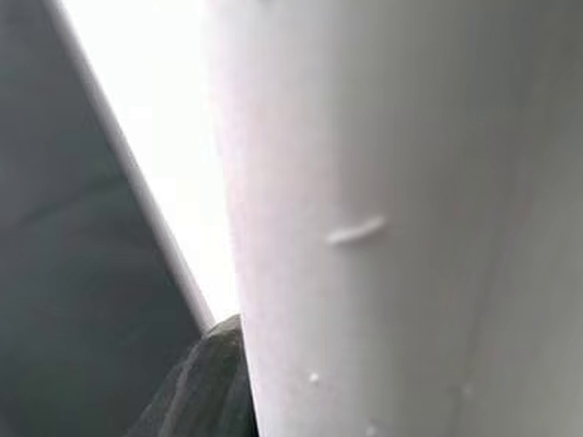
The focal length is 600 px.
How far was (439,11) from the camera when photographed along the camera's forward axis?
44 mm

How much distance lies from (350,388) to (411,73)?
0.028 m

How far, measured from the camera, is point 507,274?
53mm

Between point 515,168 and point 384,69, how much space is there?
1.3 centimetres

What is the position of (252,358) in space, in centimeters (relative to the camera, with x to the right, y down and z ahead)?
(-0.4, 1.4, 6.0)

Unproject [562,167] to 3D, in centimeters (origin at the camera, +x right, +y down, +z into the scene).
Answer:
(2.2, -0.4, 4.8)

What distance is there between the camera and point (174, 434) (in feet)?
0.202

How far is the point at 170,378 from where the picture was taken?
0.069m

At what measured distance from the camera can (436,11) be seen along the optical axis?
1.74 inches

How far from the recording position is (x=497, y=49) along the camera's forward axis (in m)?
0.045

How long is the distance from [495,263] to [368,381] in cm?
1.6

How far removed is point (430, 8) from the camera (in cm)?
4.4

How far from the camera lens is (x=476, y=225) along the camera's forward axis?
0.167 feet

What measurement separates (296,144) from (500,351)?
0.089ft

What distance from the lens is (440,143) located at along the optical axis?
4.8cm

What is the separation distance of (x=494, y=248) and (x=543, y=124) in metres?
0.011

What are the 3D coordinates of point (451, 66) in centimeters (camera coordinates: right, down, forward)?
(1.2, -1.1, 4.6)
